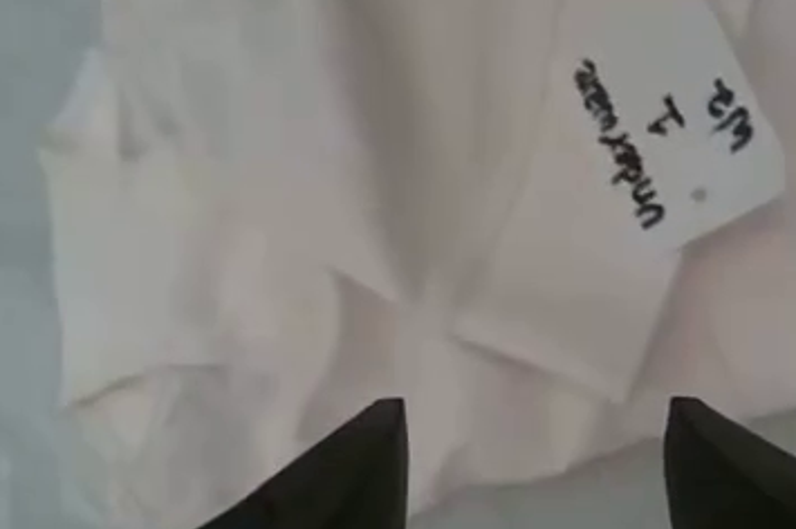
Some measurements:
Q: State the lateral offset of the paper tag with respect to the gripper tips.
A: right: 2.9 cm
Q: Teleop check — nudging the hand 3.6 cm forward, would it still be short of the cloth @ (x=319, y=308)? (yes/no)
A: yes
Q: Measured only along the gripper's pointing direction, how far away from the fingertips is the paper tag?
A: 6.8 cm
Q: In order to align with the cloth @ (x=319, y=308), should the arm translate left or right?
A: left
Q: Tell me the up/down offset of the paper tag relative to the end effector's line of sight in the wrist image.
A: up: 4.7 cm
